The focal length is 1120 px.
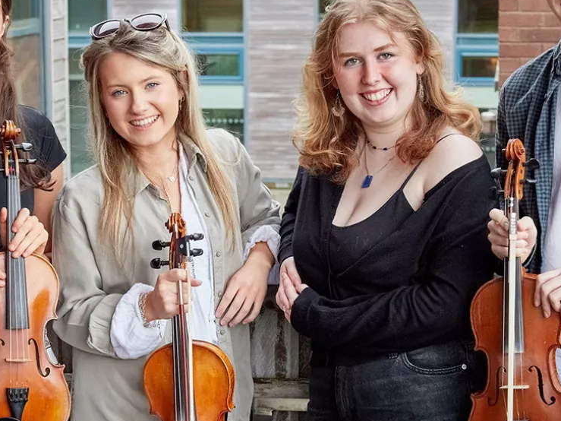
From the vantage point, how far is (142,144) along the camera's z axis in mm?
2342

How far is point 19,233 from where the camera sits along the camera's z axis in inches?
86.1

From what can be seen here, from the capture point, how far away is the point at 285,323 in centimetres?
271

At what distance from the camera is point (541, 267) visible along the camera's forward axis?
7.64 ft

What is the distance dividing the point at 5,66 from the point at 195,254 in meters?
0.69

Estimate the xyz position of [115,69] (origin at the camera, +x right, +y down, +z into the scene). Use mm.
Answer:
(-344, -294, 2325)

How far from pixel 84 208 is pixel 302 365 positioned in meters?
0.73

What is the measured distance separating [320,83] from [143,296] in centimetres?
61

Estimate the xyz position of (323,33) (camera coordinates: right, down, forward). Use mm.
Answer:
(92, -376, 2371)

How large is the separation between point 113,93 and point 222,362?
1.98ft

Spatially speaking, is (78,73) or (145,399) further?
(78,73)

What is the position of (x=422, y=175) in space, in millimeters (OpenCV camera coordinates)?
(286, -70, 2245)

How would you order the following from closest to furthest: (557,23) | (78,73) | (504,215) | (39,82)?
(504,215), (557,23), (39,82), (78,73)

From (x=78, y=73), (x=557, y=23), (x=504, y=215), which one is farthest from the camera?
(x=78, y=73)

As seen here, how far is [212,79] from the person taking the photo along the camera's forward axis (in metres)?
17.3

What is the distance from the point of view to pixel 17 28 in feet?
22.8

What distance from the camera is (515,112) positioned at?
244 cm

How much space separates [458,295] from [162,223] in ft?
2.11

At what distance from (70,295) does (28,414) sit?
254mm

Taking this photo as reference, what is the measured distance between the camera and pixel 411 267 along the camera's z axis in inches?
87.6

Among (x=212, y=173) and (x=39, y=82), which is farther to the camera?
(x=39, y=82)

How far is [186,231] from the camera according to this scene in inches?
92.0

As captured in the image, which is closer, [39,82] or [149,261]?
[149,261]
